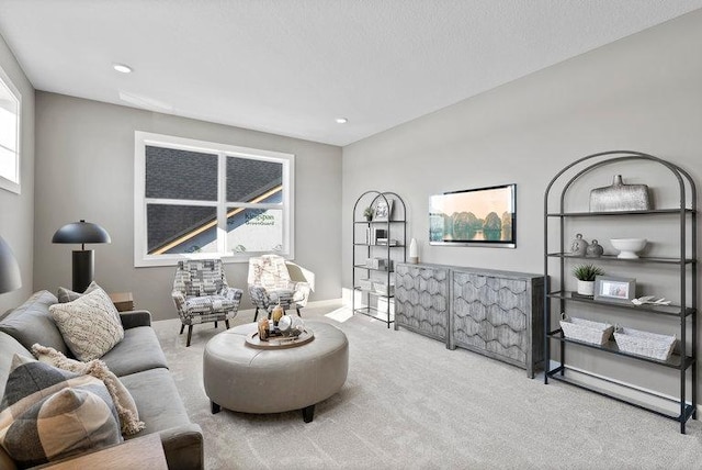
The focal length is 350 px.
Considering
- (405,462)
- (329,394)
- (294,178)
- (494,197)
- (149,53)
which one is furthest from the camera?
(294,178)

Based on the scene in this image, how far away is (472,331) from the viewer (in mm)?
3531

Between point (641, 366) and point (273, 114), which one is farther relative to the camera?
point (273, 114)

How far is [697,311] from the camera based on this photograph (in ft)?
7.91

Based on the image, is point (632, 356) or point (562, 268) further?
point (562, 268)

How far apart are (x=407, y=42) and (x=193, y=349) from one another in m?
3.63

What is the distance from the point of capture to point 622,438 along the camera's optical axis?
2146 mm

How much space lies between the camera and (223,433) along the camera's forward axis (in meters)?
2.20

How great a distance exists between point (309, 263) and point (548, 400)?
3966 mm

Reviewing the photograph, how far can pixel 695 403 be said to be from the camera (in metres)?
2.40

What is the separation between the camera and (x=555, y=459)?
1.95 m

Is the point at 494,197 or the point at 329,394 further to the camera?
the point at 494,197

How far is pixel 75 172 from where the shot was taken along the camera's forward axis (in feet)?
13.3

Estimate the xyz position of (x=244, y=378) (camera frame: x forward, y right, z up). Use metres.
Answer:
(2.22, -0.68, -0.91)

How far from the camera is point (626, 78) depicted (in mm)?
2750

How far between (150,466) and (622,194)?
10.6ft

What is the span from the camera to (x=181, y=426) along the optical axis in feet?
4.40

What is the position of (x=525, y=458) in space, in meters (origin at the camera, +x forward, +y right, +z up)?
(1.96, 0.99, -1.26)

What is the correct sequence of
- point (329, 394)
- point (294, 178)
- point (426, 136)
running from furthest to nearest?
1. point (294, 178)
2. point (426, 136)
3. point (329, 394)

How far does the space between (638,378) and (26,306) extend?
4299 millimetres

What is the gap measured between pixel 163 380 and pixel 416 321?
289 centimetres

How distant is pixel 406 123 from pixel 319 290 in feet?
9.89

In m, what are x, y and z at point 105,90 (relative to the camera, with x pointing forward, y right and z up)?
(3.85, -2.72, 1.60)
